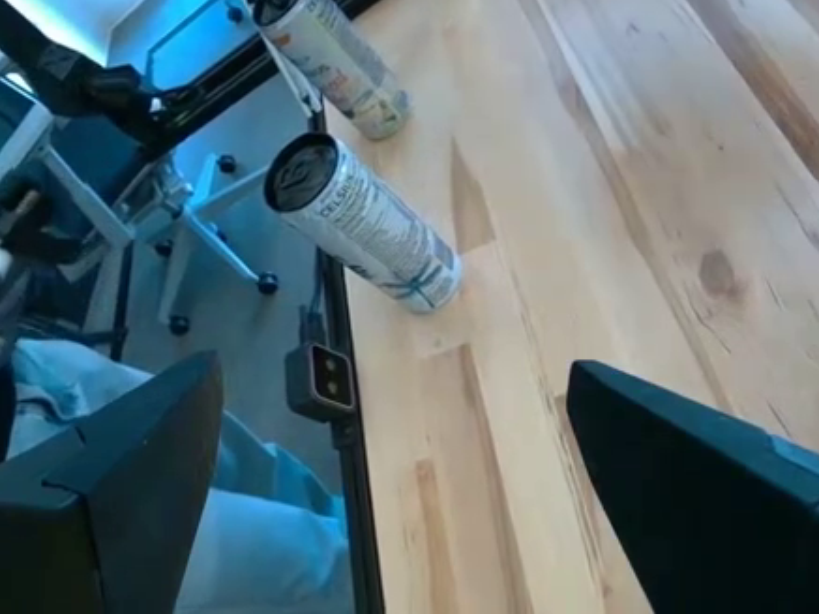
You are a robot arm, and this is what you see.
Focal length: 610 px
Say the depth of the white can @ (x=330, y=199). (Unit: cm) 34.6
How wide is the white can @ (x=330, y=199) from the gripper's point of view, in cm? 5.3
